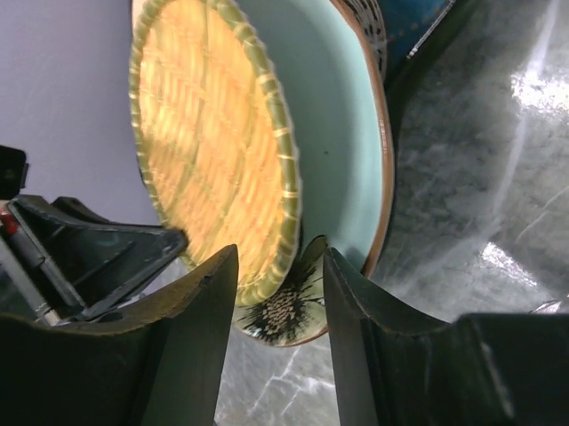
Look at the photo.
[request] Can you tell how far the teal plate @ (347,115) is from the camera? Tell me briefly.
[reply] In camera coordinates, the teal plate @ (347,115) has a depth of 126 mm.
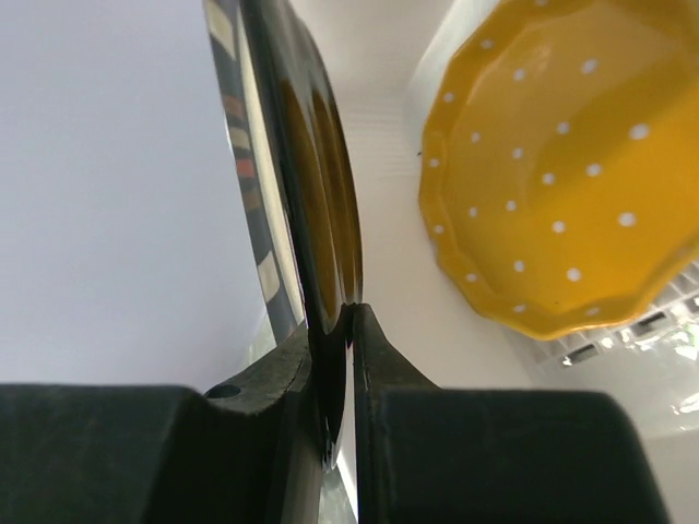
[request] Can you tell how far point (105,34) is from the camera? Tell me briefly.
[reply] In camera coordinates, point (105,34) has a depth of 302 mm.
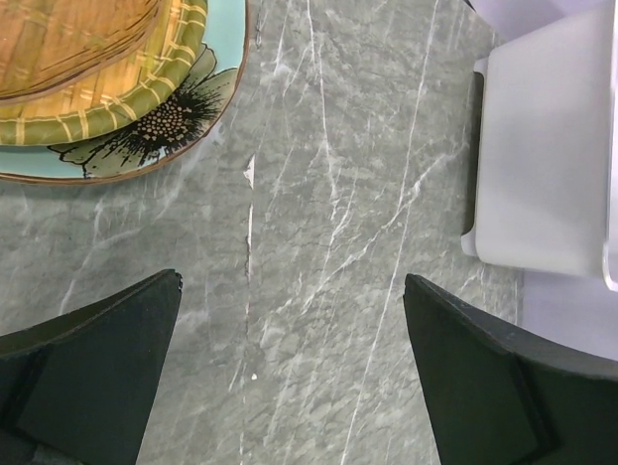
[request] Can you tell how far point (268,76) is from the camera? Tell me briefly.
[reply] In camera coordinates, point (268,76) has a depth of 313 mm.
